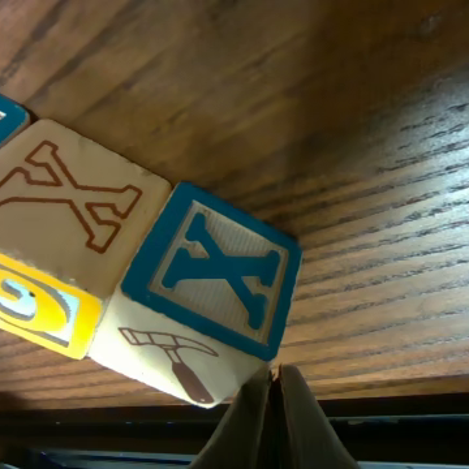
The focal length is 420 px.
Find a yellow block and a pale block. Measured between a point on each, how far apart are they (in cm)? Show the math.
Yellow block: pixel (1, 291), depth: about 7.4 cm
Pale block: pixel (189, 336), depth: about 7.4 cm
Difference in the image plane: about 3.4 cm
Depth difference = 7.4 - 7.4 = 0.0 cm
Straight-line distance = sqrt(difference in the image plane^2 + depth difference^2) = sqrt(3.4^2 + 0.0^2) = 3.4 cm
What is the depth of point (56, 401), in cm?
21.4
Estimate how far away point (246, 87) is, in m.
0.07
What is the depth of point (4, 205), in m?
0.07
